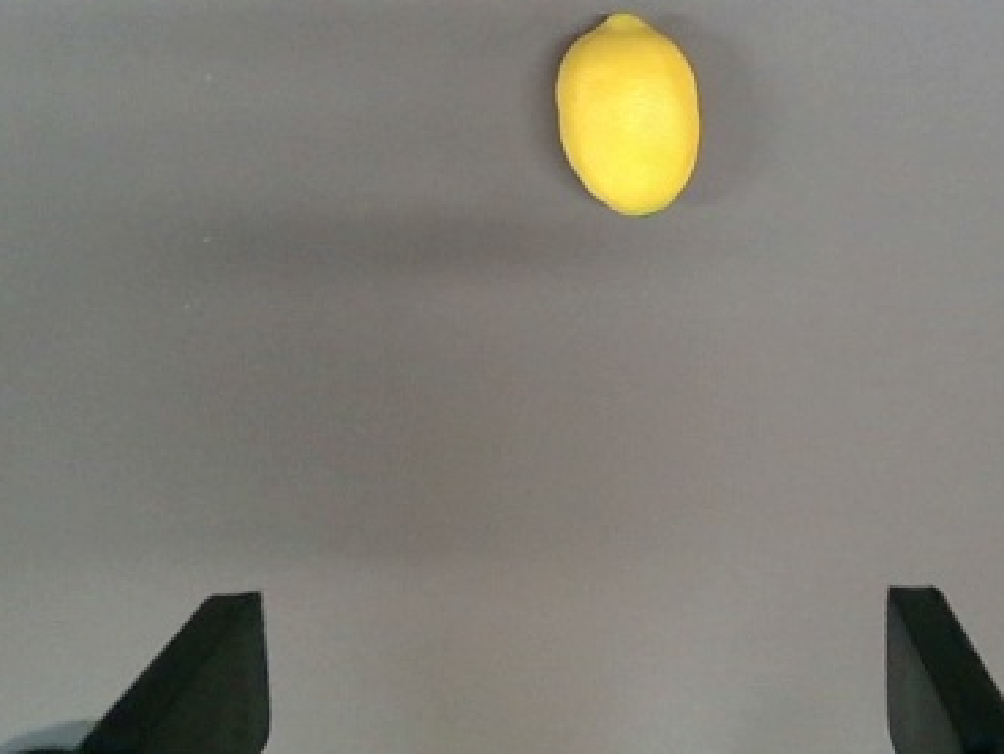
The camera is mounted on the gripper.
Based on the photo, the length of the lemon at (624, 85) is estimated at 9 centimetres.
